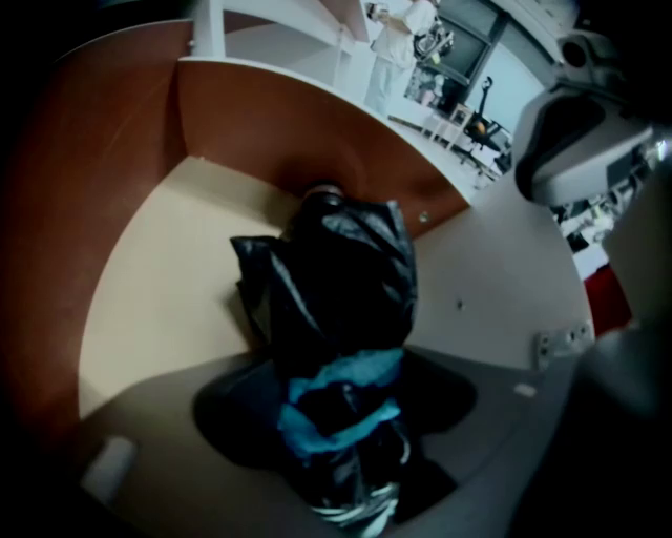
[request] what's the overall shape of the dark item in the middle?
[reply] long and bundled, with loose folds
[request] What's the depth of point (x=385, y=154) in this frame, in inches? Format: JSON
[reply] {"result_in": 3.9}
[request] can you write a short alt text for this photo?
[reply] a wrist camera looks down at a dark, crumpled fabric item with blue bands, with a bright room in the background.
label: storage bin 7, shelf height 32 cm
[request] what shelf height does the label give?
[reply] the label gives a shelf height of 32 cm.
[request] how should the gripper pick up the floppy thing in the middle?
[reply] grip it firmly around the middle, gathering the loose folds
